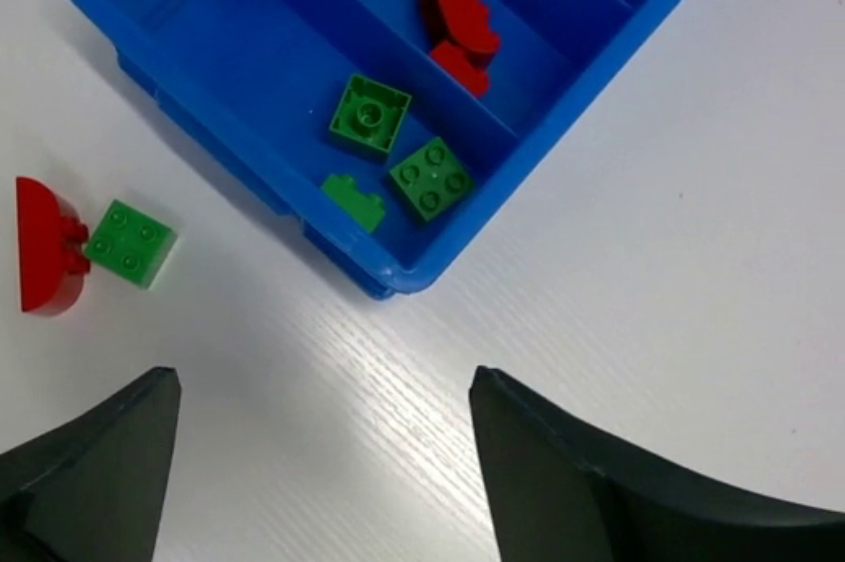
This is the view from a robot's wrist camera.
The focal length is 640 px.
Along the gripper's forward direction, how far do the fingertips have left to the red lego at <52, 234> in centimetres? Digits only. -> 12.9
From the jaws, how far left or right is the small green brick at <127, 246> in centimetres? Digits only. Count right as positive. -> -9.5
How far would the fingers have to move in a straight line to touch the green lego at <431, 181> in centimetres? Digits only. -> 18.4
20 centimeters forward along the gripper axis — would that still leave it short of the small green brick at <127, 246>? -> No
Gripper needs to go left or right to reach the red lego at <52, 234>? -> left
